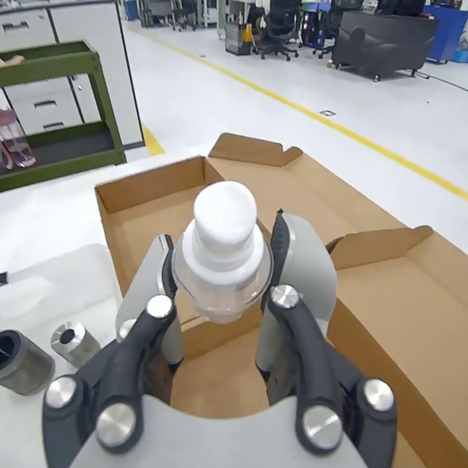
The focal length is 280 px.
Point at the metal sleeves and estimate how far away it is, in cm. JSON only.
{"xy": [14, 361], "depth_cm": 27.7}
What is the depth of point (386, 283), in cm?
35.9
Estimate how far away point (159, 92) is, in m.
2.890
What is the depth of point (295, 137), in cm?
210.0
